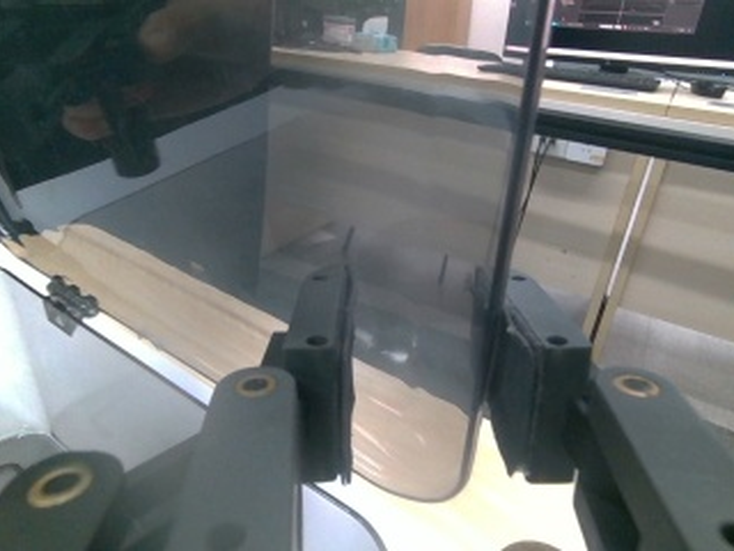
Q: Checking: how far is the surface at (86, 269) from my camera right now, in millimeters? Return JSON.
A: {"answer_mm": 196}
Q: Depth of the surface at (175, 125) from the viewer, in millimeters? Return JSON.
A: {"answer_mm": 139}
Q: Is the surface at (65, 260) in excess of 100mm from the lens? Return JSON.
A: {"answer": true}
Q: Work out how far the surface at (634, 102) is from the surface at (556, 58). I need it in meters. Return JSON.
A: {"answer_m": 0.452}
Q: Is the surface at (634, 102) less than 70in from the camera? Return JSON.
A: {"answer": true}
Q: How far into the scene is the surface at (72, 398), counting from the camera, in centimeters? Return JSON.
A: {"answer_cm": 22.0}
